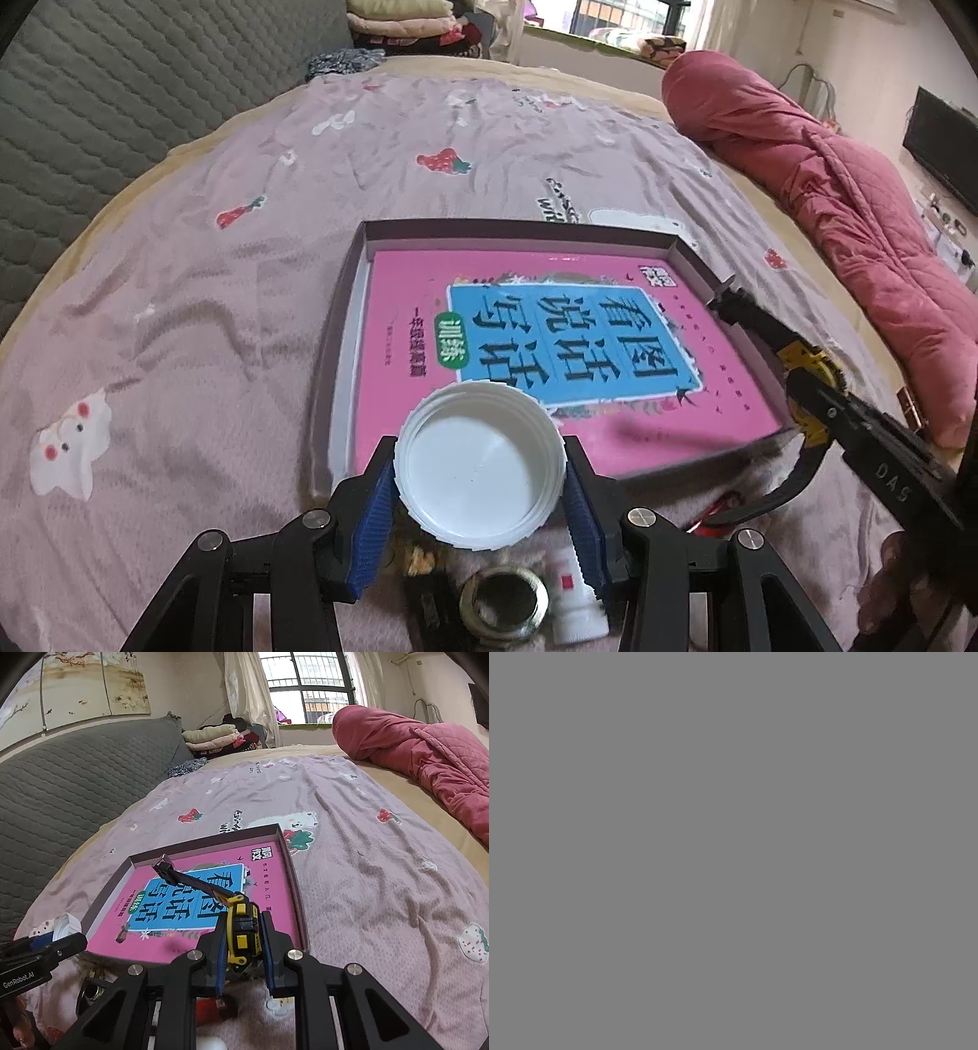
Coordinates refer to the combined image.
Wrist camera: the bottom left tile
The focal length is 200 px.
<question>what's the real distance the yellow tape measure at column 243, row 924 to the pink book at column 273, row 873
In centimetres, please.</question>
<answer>My estimate is 16.7 centimetres.</answer>
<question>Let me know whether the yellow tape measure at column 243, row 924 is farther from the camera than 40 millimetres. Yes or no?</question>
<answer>Yes.</answer>
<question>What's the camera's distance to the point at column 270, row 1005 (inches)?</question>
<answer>About 4.7 inches.</answer>
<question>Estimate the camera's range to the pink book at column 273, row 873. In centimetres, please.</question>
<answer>That's 25.4 centimetres.</answer>
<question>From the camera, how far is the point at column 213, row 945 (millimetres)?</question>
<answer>The point at column 213, row 945 sits about 80 millimetres away.</answer>
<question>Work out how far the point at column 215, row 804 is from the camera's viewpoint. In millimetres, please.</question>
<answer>About 541 millimetres from the camera.</answer>
